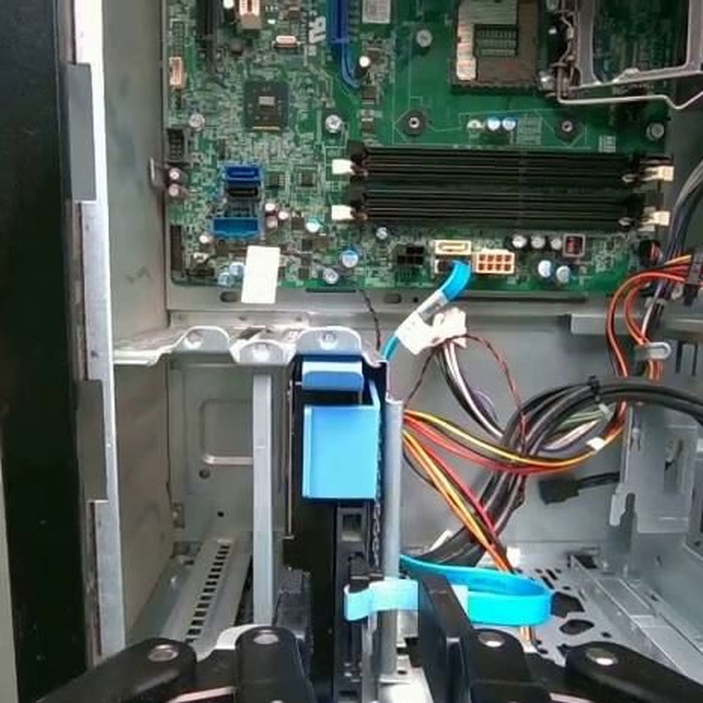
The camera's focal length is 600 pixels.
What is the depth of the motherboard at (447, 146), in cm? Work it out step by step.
True span ≈ 24.1 cm
Edges: (165, 146), (663, 146)
Apparent span = 663 - 165 = 498 px
Distance from the camera = focal length * true span / apparent span = 600 * 24.1 / 498 = 29.0 cm
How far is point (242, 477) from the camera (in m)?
0.323
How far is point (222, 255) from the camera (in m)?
0.292
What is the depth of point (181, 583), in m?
0.283
